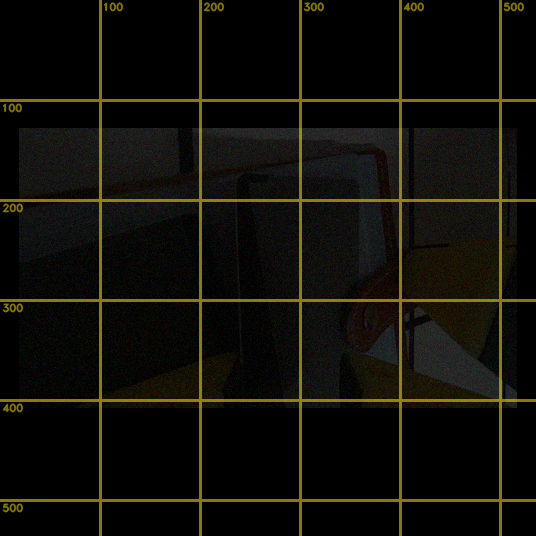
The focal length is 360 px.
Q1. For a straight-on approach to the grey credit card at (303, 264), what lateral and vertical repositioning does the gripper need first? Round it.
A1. Move 0.00 m to the right and 0.02 m up to align with the grey credit card at (303, 264).

